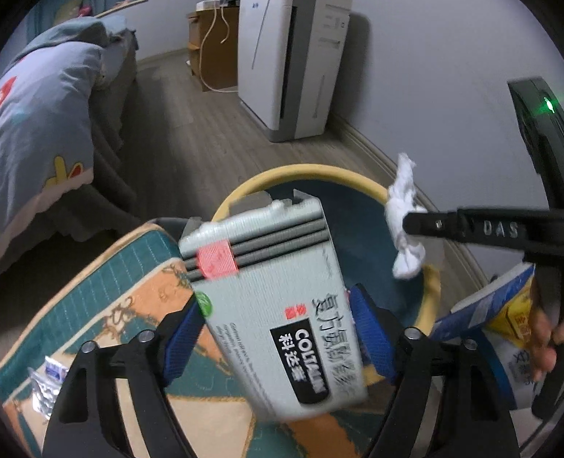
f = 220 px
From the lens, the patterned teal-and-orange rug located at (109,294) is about 18.7 centimeters away.
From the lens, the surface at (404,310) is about 22.8 centimeters away.
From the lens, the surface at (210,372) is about 16.3 centimeters away.
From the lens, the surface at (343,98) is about 71.5 centimeters away.
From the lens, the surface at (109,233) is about 46.9 centimeters away.
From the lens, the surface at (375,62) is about 51.3 centimeters away.
